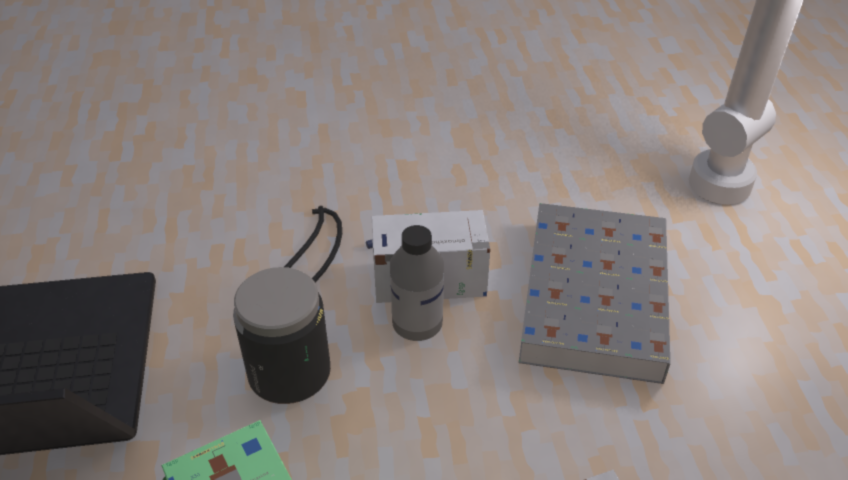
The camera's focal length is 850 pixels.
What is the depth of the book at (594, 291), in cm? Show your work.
Real size ≈ 14.8 cm
Endpoints: (529, 283), (668, 301)
Size in the image = √((668 - 529)² + (301 - 283)²) = 140 px
Distance = focal length · real size / size in the image = 850 · 14.8 / 140 = 89.9 cm
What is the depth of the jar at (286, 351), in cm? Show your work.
Real size ≈ 13.5 cm
Endpoints: (268, 269), (298, 401)
Size in the image = √((298 - 268)² + (401 - 269)²) = 135 px
Distance = focal length · real size / size in the image = 850 · 13.5 / 135 = 85.0 cm
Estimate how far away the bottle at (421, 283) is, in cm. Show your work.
Real size ≈ 5.4 cm
Endpoints: (390, 283), (443, 283)
Size in the image = 443 - 390 = 53 px
Distance = focal length · real size / size in the image = 850 · 5.4 / 53 = 86.6 cm
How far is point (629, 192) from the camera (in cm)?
108.7
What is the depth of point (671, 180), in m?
1.105
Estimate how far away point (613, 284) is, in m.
0.924
